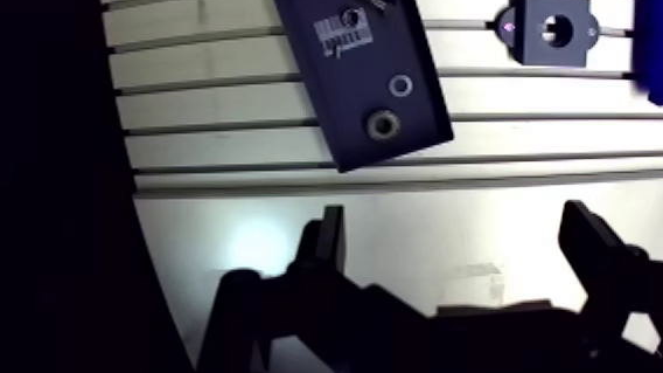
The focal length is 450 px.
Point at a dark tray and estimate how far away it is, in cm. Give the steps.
Location: (361, 53)
Opposite edges: (303, 77), (425, 36)
Span in the image = sqrt((425 - 303)**2 + (77 - 36)**2) = 129 px
Physical span ~ 12.7 cm
Distance from the camera = focal length * physical span / span in the image = 450 * 12.7 / 129 = 44.3 cm
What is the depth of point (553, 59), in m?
0.426
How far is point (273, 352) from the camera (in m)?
0.607
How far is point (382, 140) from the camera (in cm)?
47.1
